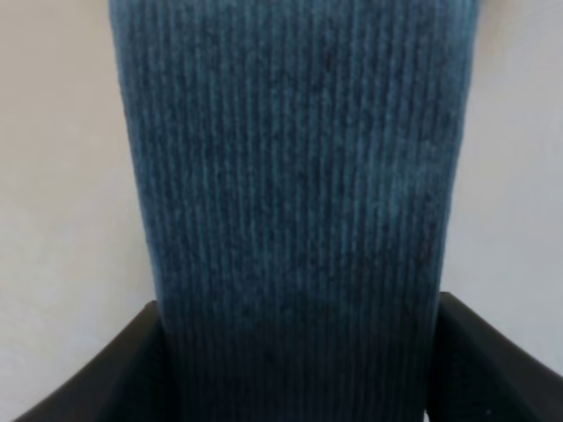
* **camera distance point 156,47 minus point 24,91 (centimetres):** -23.3
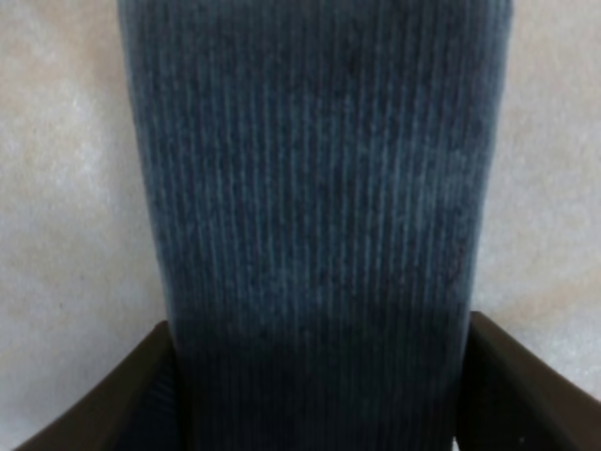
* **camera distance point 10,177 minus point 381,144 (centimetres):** 3.8
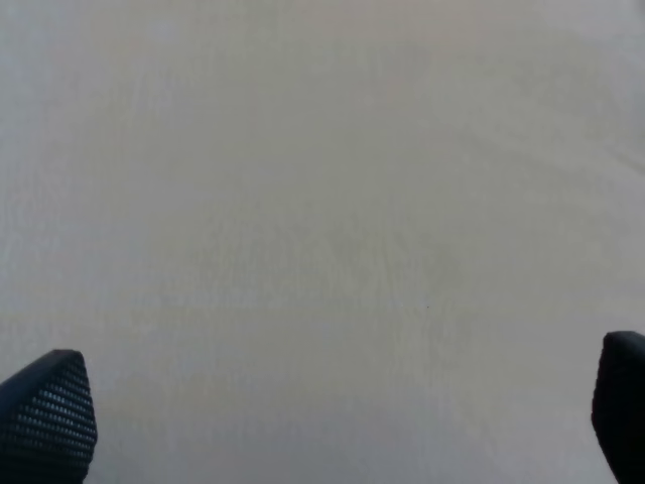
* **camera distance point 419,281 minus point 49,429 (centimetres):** 31.1
